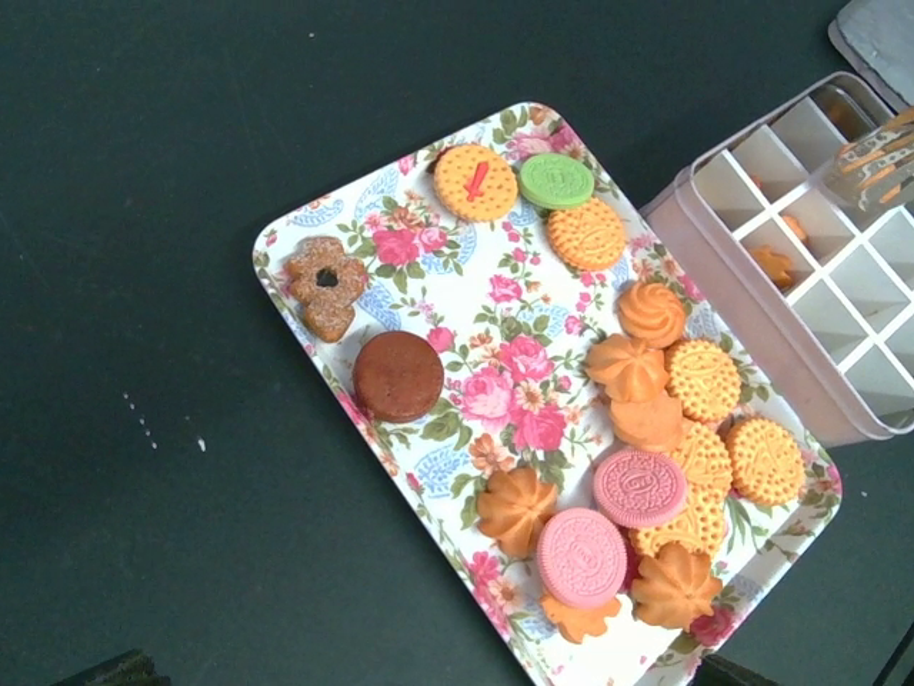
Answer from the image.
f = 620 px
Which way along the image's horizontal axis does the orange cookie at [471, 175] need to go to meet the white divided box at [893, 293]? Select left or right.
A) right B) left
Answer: A
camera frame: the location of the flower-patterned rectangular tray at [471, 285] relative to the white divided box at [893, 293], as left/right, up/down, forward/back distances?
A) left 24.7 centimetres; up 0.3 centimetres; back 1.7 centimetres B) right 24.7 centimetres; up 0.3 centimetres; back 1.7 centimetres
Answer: A
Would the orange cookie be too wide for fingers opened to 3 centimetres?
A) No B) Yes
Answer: B
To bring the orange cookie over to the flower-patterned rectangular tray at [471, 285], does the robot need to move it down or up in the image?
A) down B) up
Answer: A
